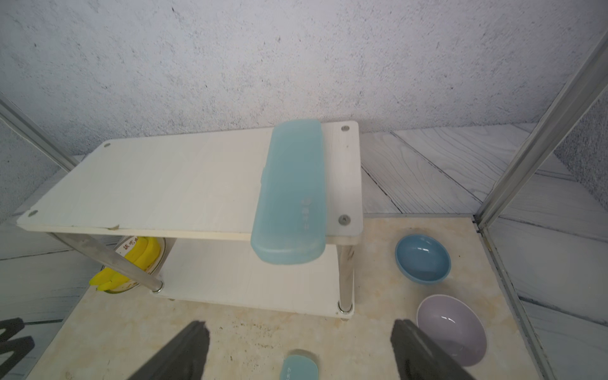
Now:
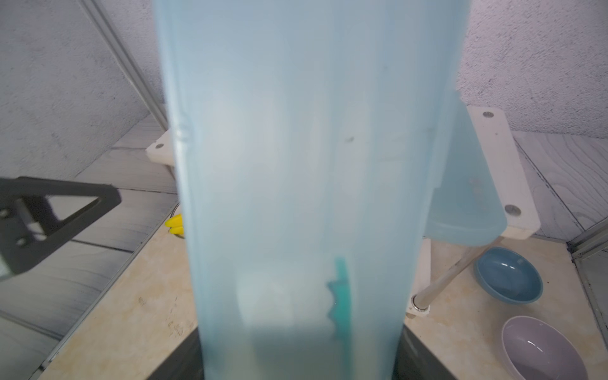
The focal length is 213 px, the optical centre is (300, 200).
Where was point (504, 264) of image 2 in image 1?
[420, 248]
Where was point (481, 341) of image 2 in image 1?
hidden
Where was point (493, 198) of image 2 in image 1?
[322, 213]
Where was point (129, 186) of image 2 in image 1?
[44, 250]
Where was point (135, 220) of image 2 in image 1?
[58, 285]
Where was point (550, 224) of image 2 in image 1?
[455, 202]
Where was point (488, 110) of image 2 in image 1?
[346, 124]
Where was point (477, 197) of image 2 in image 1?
[304, 217]
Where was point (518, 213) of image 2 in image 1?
[347, 222]
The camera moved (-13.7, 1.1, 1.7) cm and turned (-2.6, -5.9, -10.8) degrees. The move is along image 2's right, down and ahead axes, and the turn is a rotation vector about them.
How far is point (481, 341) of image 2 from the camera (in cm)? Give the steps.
In image 1: hidden, so can't triangulate
Depth ≈ 42.1 cm
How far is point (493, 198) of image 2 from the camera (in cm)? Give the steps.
In image 1: (322, 213)
Lens distortion: small
Without the rotation = (322, 213) rotated by (2.6, 5.9, 10.8) degrees = (342, 210)
Disparity in x = 342 - 493 = -151 px
Pixels from centre = 342 - 300 = 42 px
Depth = (focal length × move right - pixels from centre × move ahead) / disparity = (213 × (-13.7) - 42 × 1.7) / (-151) = (-2918.1 - 71.4) / (-151) = -2989.5 / (-151) = 19.8 cm
